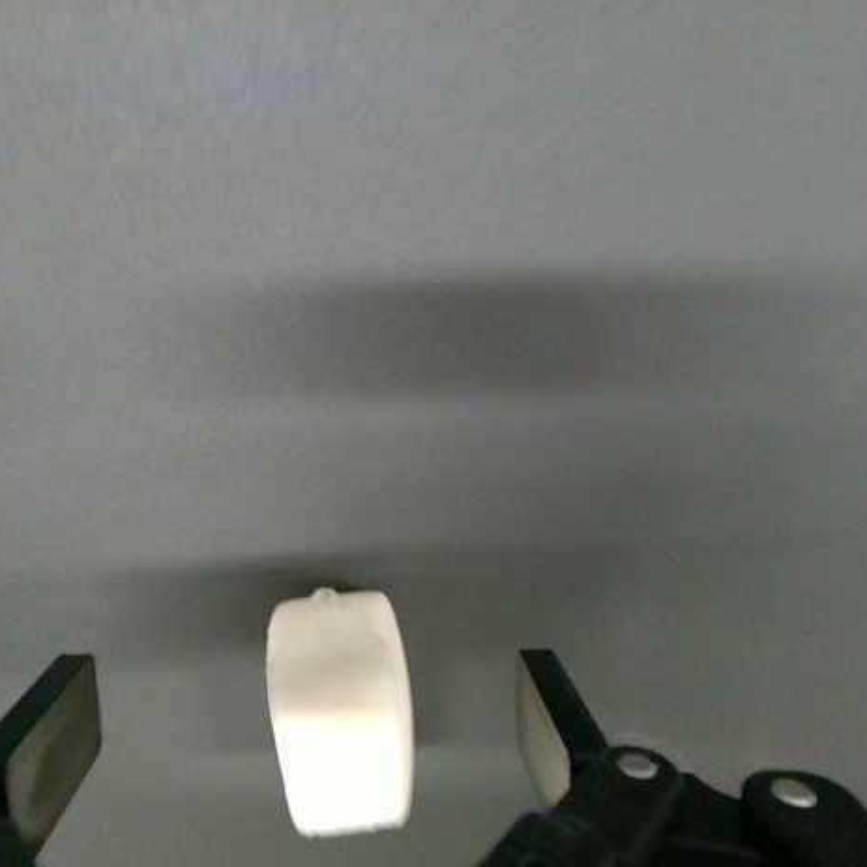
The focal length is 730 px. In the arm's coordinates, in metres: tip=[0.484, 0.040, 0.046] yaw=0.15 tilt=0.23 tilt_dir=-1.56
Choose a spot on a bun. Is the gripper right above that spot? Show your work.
Bun: pixel (341, 714)
Spot straight below the gripper: (318, 639)
Error right in the picture ≈ 0.006 m
Error up in the picture ≈ -0.012 m
Picture right, in the arm's axes = (cos(yaw), sin(yaw)) = (cos(0.15), sin(0.15)) = (0.989, 0.149)
Picture up, in the arm's axes = (-sin(yaw), cos(yaw)) = (-0.149, 0.989)
Move = error right * picture right + error up * picture up = 0.006 * (0.989, 0.149) + (-0.012) * (-0.149, 0.989) = (0.008, -0.011) m
New position = tip + move = (0.484, 0.040) + (0.008, -0.011) = (0.492, 0.029) m
Length of the move = sqrt(0.008^2 + (-0.011)^2) = 0.014 m
Lined up (within 0.02 m)? 0.014 < 0.02, so yes
